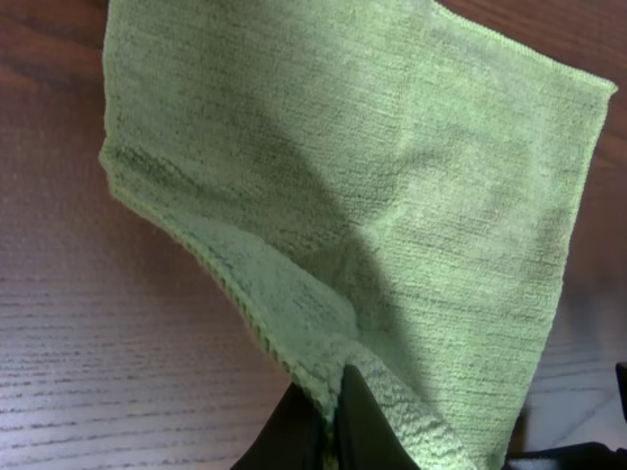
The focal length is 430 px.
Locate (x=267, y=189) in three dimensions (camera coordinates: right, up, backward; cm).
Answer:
(-2.2, 2.2, -20.4)

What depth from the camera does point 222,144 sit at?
0.644 feet

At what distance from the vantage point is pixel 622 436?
0.346 metres

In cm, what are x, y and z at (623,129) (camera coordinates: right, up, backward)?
(24.4, 8.3, -32.4)

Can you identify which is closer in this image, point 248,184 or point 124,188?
point 124,188

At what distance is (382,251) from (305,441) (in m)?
0.173

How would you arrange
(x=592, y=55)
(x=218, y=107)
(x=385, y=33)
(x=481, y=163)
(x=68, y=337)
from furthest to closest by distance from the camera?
1. (x=592, y=55)
2. (x=481, y=163)
3. (x=385, y=33)
4. (x=218, y=107)
5. (x=68, y=337)

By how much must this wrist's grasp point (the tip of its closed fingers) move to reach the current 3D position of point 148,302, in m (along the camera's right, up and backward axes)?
(-0.074, 0.004, -0.092)

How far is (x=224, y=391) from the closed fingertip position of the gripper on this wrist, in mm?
124

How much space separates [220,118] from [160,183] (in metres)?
0.042

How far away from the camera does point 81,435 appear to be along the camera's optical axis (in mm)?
180

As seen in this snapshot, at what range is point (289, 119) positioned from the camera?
0.209m

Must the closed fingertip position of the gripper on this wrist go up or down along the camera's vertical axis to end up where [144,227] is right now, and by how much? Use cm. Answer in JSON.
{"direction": "up", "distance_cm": 3.7}

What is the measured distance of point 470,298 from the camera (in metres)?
0.257

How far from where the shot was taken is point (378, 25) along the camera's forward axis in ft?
0.742

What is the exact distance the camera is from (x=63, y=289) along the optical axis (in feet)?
0.571

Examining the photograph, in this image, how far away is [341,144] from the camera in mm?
219

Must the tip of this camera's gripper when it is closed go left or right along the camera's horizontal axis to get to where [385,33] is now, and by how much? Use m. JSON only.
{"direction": "right", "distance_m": 0.038}

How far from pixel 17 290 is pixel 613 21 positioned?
0.414m

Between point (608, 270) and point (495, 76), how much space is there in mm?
186

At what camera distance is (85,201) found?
17.5 centimetres

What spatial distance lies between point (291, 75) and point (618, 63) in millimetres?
274

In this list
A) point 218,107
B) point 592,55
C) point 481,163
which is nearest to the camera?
point 218,107

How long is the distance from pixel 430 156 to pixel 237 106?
0.367ft

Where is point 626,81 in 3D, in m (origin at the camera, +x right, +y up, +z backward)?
(0.245, 0.120, -0.322)

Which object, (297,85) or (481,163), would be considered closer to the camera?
(297,85)

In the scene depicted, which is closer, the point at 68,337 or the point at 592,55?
the point at 68,337
